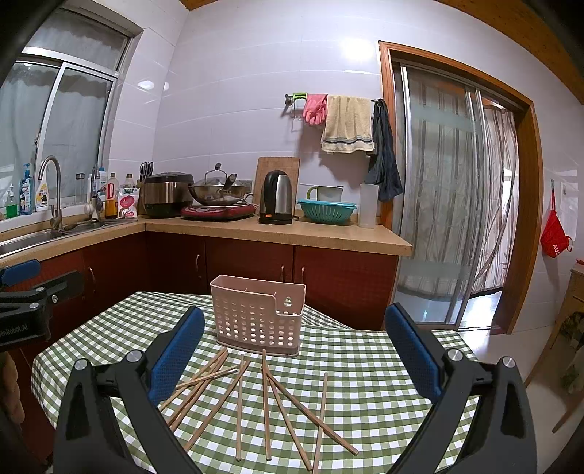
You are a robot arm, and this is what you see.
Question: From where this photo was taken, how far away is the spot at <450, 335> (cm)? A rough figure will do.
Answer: ~47 centimetres

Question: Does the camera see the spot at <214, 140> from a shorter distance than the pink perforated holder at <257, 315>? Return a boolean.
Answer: false

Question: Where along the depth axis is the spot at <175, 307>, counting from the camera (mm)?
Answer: ~573 millimetres

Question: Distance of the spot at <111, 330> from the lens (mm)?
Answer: ~396 millimetres

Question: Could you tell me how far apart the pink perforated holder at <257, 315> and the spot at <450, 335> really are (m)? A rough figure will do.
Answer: ~0.52 metres

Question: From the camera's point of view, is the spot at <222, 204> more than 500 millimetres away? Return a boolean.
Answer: true

